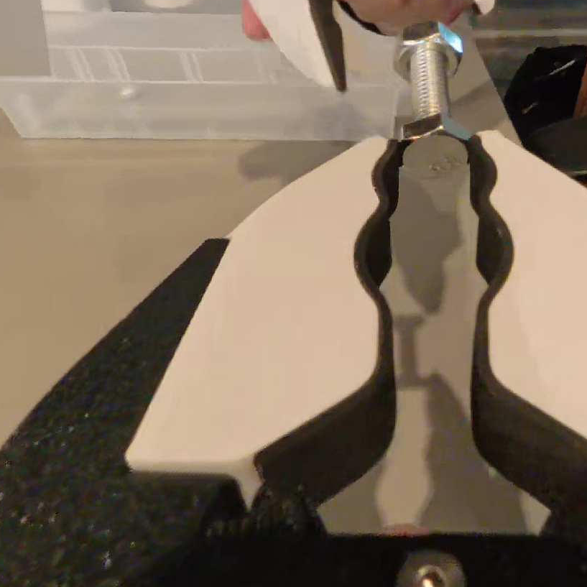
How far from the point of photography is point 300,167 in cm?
40.7

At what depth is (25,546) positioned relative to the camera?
6.9cm

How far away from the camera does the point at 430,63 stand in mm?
136

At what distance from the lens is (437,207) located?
0.363 meters

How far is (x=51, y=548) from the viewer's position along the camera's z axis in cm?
6.8

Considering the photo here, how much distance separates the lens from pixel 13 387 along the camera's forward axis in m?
0.319

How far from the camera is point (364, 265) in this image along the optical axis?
0.305 feet

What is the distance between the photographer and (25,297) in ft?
1.169

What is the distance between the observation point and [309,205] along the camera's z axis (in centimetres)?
10.3
